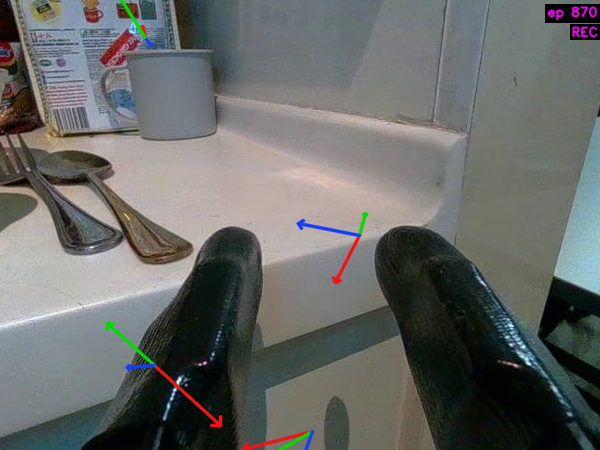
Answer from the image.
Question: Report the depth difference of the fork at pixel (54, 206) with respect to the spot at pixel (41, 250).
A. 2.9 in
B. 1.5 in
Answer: B. 1.5 in

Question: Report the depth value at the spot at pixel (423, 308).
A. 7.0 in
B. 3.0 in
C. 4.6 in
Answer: B. 3.0 in

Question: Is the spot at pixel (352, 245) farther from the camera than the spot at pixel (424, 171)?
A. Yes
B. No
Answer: B. No

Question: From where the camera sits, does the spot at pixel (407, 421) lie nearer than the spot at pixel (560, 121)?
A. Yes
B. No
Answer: B. No

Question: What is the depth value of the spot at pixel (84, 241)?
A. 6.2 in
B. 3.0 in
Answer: A. 6.2 in

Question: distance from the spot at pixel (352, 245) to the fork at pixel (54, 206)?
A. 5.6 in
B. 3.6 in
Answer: A. 5.6 in

